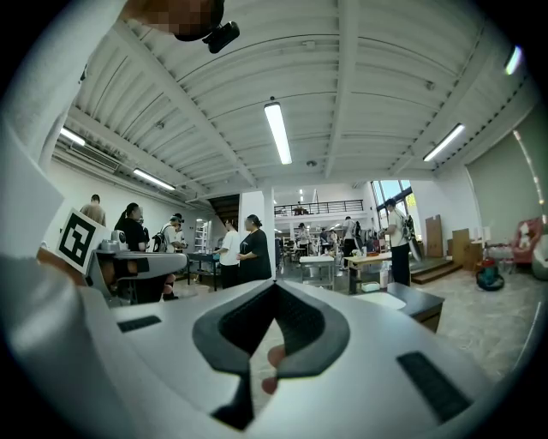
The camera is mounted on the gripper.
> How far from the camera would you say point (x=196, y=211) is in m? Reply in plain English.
Maybe 4.49 metres.
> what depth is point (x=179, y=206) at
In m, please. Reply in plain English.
That's 4.03 metres.
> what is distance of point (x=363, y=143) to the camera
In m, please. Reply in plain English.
Roughly 1.92 metres from the viewpoint.
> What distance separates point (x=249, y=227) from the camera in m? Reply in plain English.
Close to 1.85 metres.
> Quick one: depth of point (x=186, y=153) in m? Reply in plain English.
Roughly 2.09 metres.
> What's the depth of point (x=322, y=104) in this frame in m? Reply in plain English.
Depth: 1.30 metres.
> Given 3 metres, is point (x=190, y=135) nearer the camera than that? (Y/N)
Y.
